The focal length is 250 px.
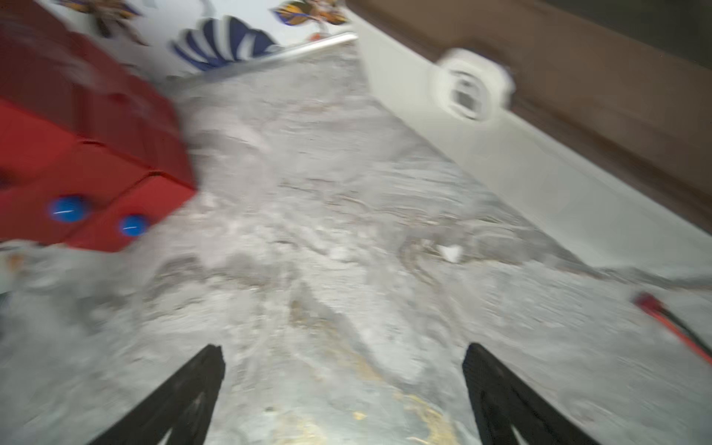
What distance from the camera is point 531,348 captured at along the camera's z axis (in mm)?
235

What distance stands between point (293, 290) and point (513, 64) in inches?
11.64

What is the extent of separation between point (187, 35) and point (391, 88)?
1.417 feet

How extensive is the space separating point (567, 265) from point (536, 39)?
0.208m

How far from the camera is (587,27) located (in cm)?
11.6

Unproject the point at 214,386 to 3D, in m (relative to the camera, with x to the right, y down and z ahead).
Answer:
(-0.046, 0.055, 0.087)

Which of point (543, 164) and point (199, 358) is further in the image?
point (543, 164)

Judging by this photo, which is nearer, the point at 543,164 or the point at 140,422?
the point at 140,422

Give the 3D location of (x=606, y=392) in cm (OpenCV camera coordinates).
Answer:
(22.3, 14.0, 21.3)

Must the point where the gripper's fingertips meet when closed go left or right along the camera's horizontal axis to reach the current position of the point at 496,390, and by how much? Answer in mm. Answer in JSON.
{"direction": "right", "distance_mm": 49}

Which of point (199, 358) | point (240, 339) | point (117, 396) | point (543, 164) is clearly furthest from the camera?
point (117, 396)

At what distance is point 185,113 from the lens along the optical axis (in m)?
0.485

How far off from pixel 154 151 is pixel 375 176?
0.332 metres

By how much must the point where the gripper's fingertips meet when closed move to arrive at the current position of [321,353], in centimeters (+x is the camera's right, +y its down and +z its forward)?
(-2.8, 9.7, 19.4)

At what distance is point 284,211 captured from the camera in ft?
1.168

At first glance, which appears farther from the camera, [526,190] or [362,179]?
[362,179]

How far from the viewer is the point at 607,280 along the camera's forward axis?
0.233 meters

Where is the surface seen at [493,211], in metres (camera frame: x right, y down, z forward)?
(0.164, -0.006, 0.276)

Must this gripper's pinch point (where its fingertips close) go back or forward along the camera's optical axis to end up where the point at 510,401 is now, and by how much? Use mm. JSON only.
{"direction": "back", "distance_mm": 19}

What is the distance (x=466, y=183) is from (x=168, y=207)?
451 mm

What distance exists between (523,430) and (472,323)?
0.200 metres

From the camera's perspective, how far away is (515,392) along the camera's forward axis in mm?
76

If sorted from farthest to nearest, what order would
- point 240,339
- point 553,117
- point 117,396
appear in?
point 117,396 → point 240,339 → point 553,117

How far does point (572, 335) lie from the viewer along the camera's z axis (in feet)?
0.752

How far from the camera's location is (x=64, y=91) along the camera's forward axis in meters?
0.293

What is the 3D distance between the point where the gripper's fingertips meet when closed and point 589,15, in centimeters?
17.7

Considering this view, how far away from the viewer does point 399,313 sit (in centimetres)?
27.6
